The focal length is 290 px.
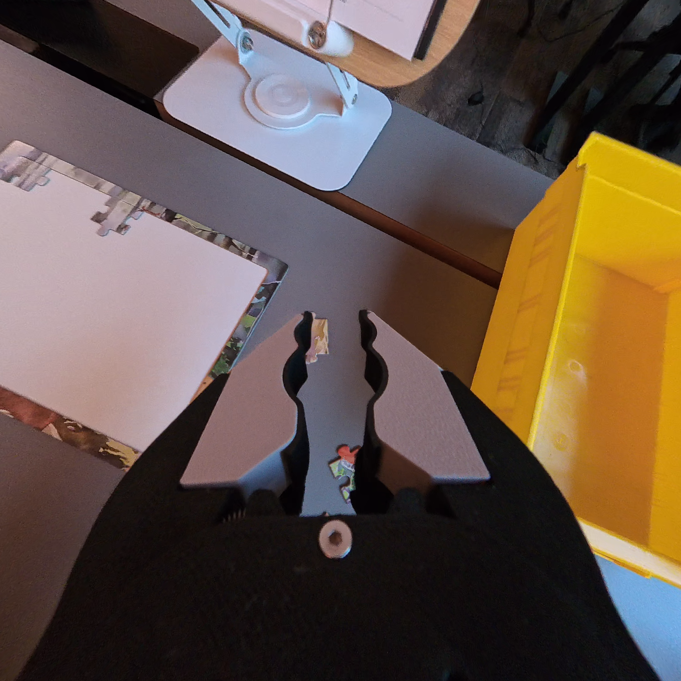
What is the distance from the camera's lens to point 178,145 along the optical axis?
30.4 centimetres

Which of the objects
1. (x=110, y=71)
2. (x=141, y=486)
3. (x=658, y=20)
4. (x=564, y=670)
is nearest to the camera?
(x=564, y=670)

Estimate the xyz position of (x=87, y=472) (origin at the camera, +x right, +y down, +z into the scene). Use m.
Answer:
(-0.194, 0.101, 0.219)

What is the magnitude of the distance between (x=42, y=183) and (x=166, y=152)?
116 millimetres

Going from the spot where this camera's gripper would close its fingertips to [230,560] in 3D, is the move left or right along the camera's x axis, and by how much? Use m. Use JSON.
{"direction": "left", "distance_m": 0.017}

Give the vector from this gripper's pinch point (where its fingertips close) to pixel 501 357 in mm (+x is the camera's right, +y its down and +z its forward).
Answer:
(132, 27, 78)

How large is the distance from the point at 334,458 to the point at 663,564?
0.239 meters

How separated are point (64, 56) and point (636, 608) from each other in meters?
0.775

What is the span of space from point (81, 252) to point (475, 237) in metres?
0.391

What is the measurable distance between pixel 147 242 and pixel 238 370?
0.253 meters

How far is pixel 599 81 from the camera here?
4.993ft

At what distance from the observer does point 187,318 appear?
257 mm

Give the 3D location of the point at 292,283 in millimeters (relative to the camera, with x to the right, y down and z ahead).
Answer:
(-47, -55, 277)

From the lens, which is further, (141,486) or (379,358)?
(379,358)

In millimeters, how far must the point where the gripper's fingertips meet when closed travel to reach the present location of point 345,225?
183

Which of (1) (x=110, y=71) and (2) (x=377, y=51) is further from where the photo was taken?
(1) (x=110, y=71)

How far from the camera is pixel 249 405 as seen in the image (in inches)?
3.25

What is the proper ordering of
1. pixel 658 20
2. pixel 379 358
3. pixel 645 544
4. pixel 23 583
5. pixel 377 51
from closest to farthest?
pixel 379 358, pixel 377 51, pixel 23 583, pixel 645 544, pixel 658 20

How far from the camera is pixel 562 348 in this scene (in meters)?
0.287

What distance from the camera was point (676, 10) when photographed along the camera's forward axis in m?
1.782

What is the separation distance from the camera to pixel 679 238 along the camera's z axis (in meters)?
0.266

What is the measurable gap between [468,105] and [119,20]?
1550 millimetres

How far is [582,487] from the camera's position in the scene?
25.4 cm

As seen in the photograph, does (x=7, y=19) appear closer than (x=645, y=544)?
No

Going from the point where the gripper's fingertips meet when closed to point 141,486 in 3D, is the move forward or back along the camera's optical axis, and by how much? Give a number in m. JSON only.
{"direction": "back", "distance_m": 0.091}

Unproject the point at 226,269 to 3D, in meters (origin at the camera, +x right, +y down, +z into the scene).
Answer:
(-0.109, -0.068, 0.273)

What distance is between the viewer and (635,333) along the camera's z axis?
11.80 inches
